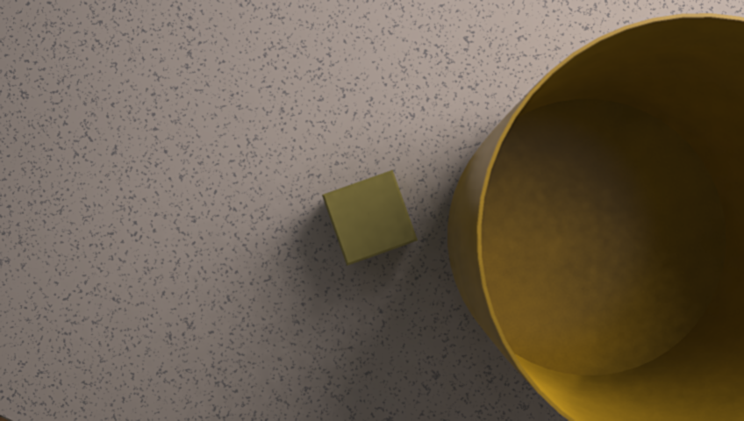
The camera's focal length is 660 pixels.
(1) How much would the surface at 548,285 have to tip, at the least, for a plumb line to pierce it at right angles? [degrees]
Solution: 0
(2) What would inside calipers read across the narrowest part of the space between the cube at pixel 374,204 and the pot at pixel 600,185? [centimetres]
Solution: 1.7
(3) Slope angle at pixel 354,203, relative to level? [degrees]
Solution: 0
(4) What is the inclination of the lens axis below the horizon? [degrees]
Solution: 88
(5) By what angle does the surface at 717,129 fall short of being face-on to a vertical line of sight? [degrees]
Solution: 87
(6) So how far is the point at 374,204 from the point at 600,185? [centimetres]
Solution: 13.0
